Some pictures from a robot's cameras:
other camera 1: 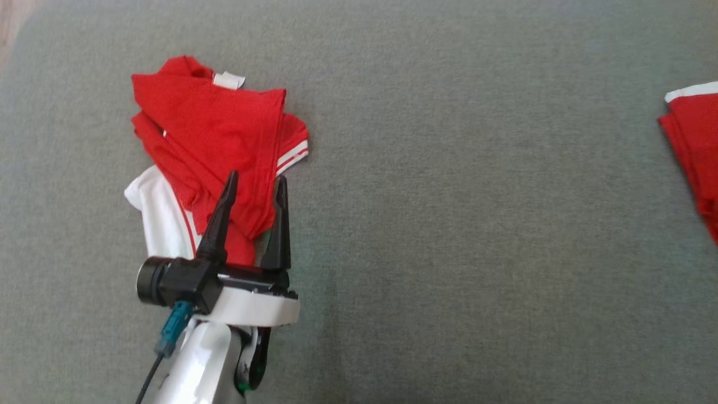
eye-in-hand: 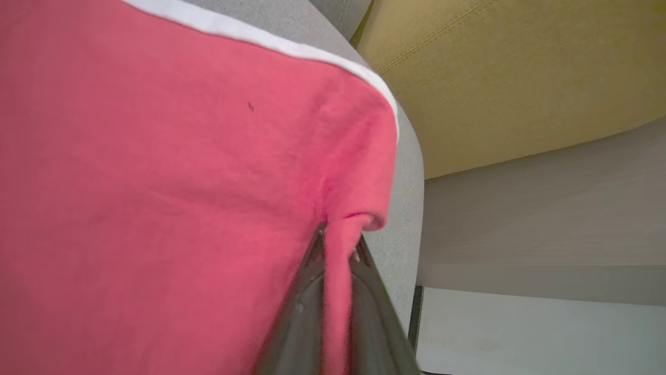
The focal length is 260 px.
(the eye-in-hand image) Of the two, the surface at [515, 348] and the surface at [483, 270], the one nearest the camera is the surface at [483, 270].
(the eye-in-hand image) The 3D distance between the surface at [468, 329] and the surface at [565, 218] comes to 40.7 cm.
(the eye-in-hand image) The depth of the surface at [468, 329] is 66.3 cm.
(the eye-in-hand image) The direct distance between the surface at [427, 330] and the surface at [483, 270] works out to 34.8 cm.
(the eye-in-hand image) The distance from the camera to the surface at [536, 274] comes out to 43.3 cm.
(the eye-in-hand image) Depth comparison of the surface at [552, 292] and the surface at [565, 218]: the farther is the surface at [552, 292].
